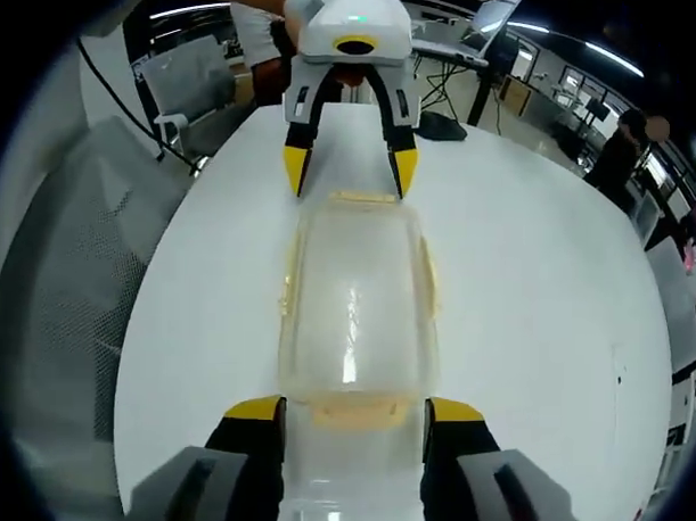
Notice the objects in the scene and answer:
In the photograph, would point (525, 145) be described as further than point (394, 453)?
Yes

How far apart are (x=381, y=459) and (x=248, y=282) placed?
170 millimetres

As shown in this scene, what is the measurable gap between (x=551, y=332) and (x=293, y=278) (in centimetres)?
26.0

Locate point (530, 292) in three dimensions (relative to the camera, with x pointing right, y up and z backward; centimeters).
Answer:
(18.9, -2.9, -19.5)

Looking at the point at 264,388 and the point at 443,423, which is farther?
the point at 264,388

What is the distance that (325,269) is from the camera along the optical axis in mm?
197

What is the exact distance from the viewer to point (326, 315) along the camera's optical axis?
175 mm

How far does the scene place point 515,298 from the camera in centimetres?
19.1

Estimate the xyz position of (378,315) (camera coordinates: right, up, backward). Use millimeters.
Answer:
(23, -42, -177)

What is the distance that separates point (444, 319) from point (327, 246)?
117 mm

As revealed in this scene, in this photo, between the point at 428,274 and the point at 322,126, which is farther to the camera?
the point at 322,126

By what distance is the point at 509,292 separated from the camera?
194mm

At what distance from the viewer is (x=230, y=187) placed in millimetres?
252

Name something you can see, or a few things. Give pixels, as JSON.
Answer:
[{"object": "laptop", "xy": [485, 19]}, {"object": "chair", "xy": [64, 276]}]

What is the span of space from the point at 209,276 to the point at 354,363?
145 millimetres

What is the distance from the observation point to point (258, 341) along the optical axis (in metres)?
0.161

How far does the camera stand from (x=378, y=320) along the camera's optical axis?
6.89 inches

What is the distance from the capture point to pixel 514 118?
2.784 m
